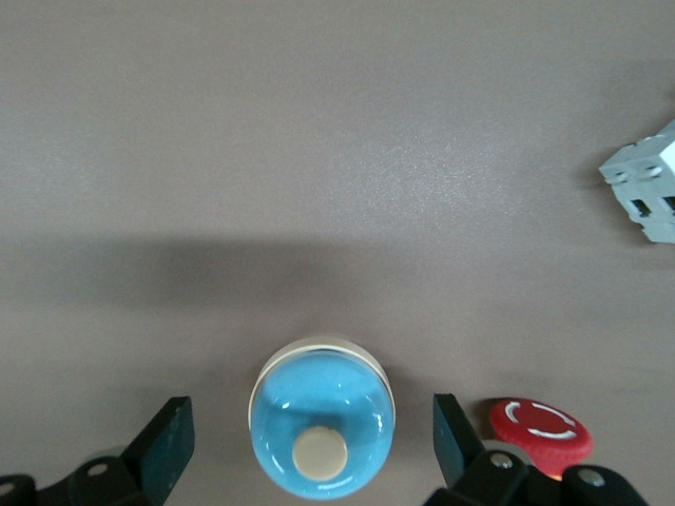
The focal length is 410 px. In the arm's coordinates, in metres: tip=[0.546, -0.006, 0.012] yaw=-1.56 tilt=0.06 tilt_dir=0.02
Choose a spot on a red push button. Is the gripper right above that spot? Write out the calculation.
Red push button: at (538, 427)
Where the gripper would land: (313, 403)
Gap right in the image ≈ 0.091 m
Gap up in the image ≈ -0.011 m
Image right, in the arm's axes = (cos(yaw), sin(yaw)) = (cos(-1.56), sin(-1.56)) = (0.011, -1.000)
Image up, in the arm's axes = (-sin(yaw), cos(yaw)) = (1.000, 0.011)
Move = gap right × image right + gap up × image up = 0.091 × (0.011, -1.000) + (-0.011) × (1.000, 0.011) = (-0.010, -0.091) m
Target = tip + move = (0.546, -0.006) + (-0.010, -0.091) = (0.536, -0.097) m
Length of the move = √((-0.010)² + (-0.091)²) = 0.092 m
Lined up (within 0.02 m)? 0.092 ≥ 0.02, so no
